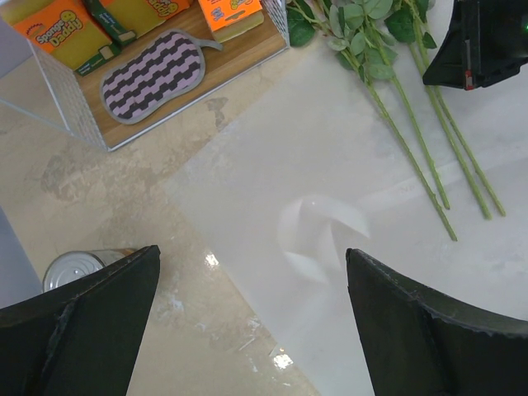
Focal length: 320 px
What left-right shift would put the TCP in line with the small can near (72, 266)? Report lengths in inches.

left 7.9 inches

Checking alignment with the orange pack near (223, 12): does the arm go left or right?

left

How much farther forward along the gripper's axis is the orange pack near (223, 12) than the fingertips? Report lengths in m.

0.365 metres

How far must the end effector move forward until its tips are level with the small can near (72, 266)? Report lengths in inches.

3.7 inches

